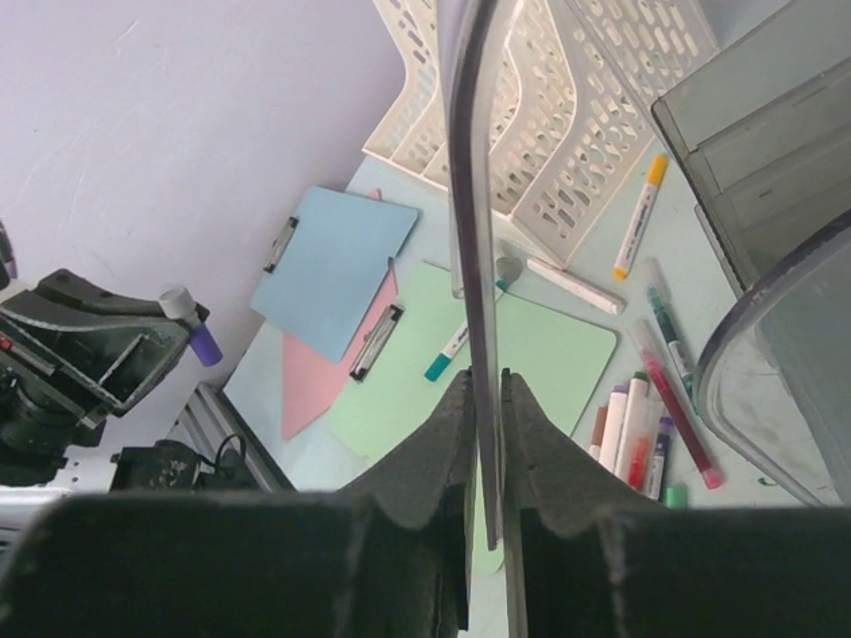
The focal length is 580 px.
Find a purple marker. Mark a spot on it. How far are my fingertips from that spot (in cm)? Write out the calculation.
Where the fingertips would meet: at (489, 380), depth ≈ 14.9 cm
Purple marker: at (178, 306), depth ≈ 36.7 cm
Ahead = object depth - fingertip depth = 36.7 - 14.9 = 21.8 cm
Right of the fingertips ≈ -20.0 cm
Down from the fingertips ≈ -2.2 cm
Total distance = √(ahead² + right² + down²) = √(21.8² + (-20.0)² + (-2.2)²) = 29.7 cm
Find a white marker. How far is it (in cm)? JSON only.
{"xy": [639, 220], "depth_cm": 50.8}
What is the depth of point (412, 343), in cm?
63.9
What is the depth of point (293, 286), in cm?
85.8
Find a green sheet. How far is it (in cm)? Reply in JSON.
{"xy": [556, 348], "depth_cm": 51.1}
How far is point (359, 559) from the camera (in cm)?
3.1
